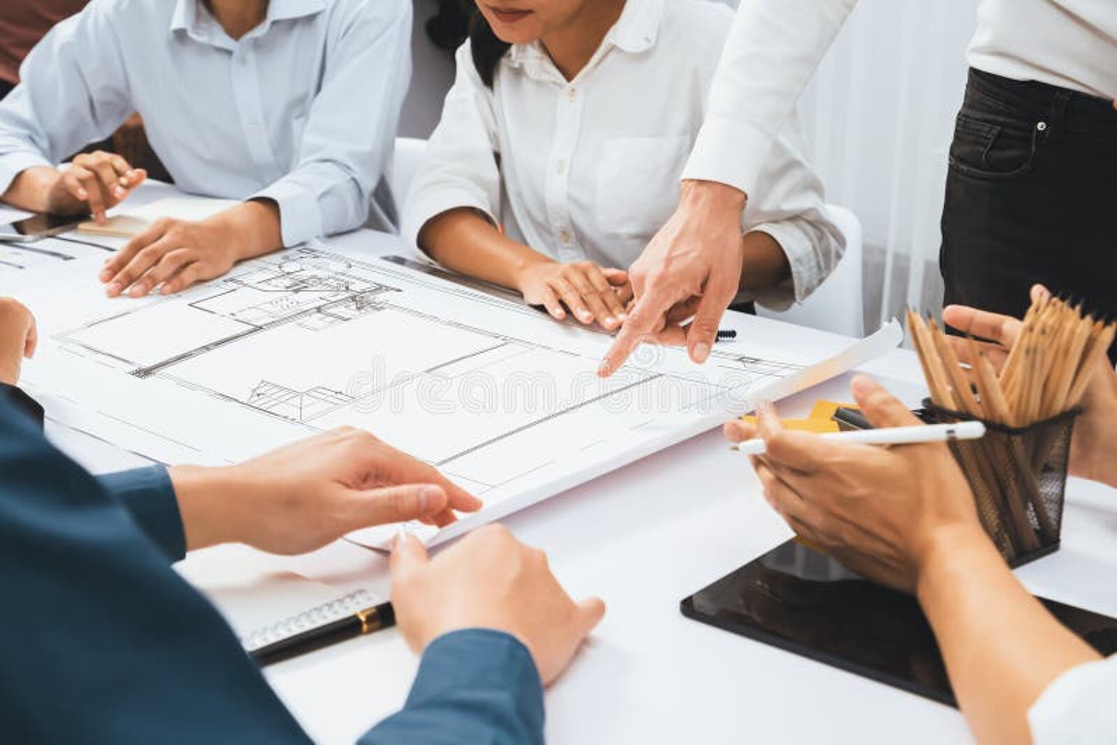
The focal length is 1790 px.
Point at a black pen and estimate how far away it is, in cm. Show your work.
Pixel: (327, 634)
Opposite edges: (254, 659), (394, 611)
Apparent span = √((394 − 254)² + (659 − 611)²) = 148 px
Real span ≈ 10.0 cm
Depth = focal length × real span ÷ apparent span = 1790 × 10.0 ÷ 148 = 120.9 cm
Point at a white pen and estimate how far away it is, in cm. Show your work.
Pixel: (892, 435)
Opposite edges: (736, 447), (985, 430)
Apparent span = √((985 − 736)² + (447 − 430)²) = 250 px
Real span ≈ 16.5 cm
Depth = focal length × real span ÷ apparent span = 1790 × 16.5 ÷ 250 = 118.1 cm
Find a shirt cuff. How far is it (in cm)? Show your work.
Pixel: (151, 505)
Opposite edges: (124, 470), (185, 555)
Apparent span = √((185 − 124)² + (555 − 470)²) = 105 px
Real span ≈ 7.5 cm
Depth = focal length × real span ÷ apparent span = 1790 × 7.5 ÷ 105 = 127.9 cm
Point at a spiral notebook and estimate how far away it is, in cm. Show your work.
Pixel: (267, 596)
Opposite edges: (179, 572), (374, 604)
Apparent span = √((374 − 179)² + (604 − 572)²) = 198 px
Real span ≈ 13.9 cm
Depth = focal length × real span ÷ apparent span = 1790 × 13.9 ÷ 198 = 125.7 cm
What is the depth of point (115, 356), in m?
1.690
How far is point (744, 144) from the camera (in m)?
1.739
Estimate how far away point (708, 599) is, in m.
1.244
